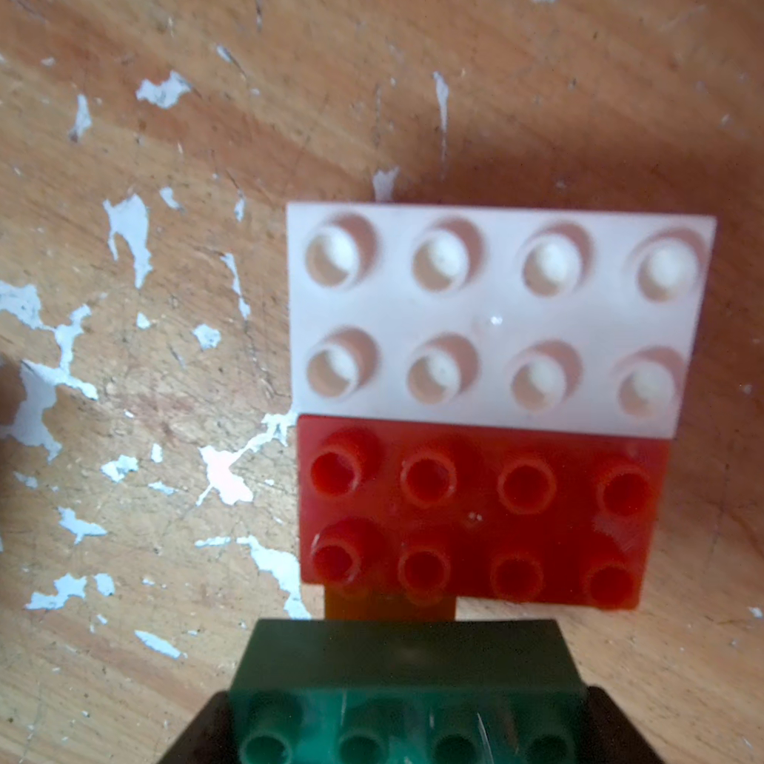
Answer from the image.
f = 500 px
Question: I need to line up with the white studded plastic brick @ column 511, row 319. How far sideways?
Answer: Just about 1.5 centimetres right.

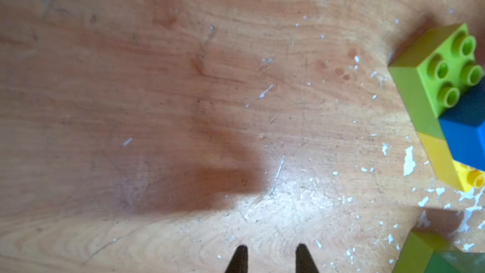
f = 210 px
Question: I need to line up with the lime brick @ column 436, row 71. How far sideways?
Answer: Just about 7.8 centimetres right.

